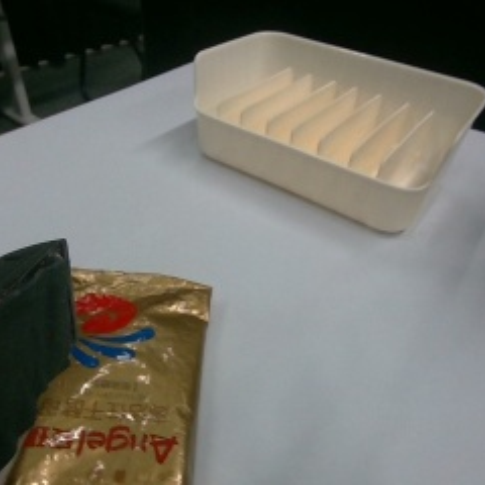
As far as I can tell, the cream slotted tray at 328,95 is 43 cm from the camera.
Physically, the cream slotted tray at 328,95 is about 23 cm in length.
The gold foil pouch at 112,433 is at a depth of 20 cm.
